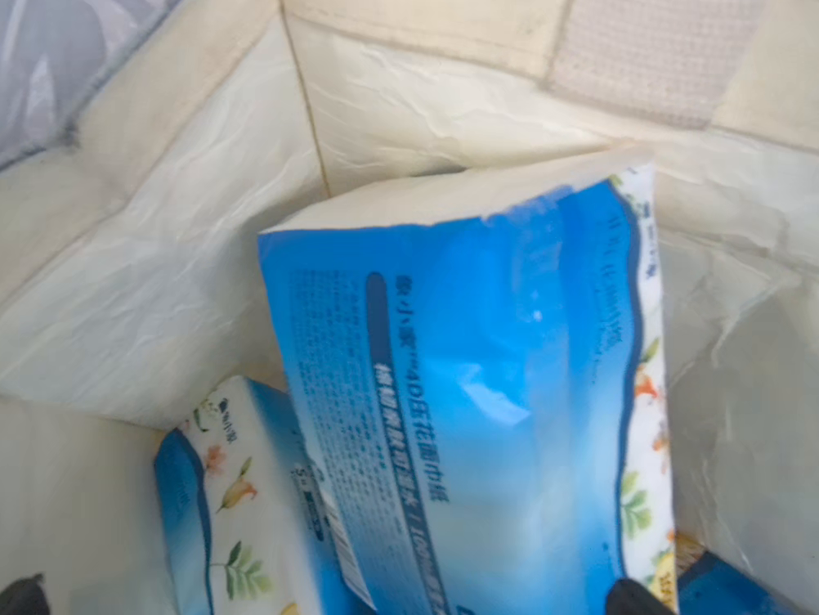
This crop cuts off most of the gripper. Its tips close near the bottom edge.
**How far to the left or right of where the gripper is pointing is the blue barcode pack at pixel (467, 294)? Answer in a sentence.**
The left-right offset of the blue barcode pack at pixel (467, 294) with respect to the end effector is 2.8 cm right.

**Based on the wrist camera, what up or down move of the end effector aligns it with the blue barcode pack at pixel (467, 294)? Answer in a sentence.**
In the eye-in-hand camera, the up/down gap between the gripper's aim and the blue barcode pack at pixel (467, 294) is 3.9 cm up.

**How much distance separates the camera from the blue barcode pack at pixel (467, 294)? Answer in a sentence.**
The blue barcode pack at pixel (467, 294) sits 11.1 cm from the camera.

